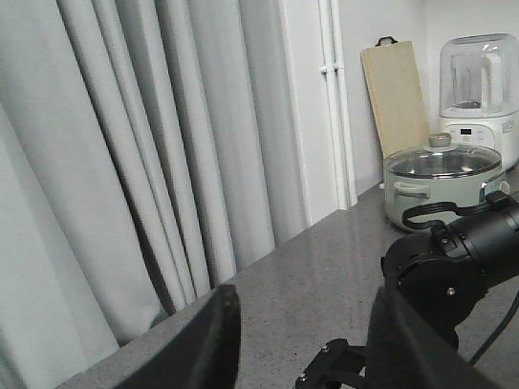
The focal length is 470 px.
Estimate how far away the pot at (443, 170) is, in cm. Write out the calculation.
Actual size ≈ 24.3 cm
Edge pixels: (385, 193), (498, 154)
Size in the image = √((498 - 385)² + (193 - 154)²) = 120 px
Distance from the camera = focal length × actual size / size in the image = 470 × 24.3 / 120 = 95.2 cm
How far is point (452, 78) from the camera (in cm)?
134.3
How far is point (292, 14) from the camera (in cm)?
97.8
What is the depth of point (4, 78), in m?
0.598
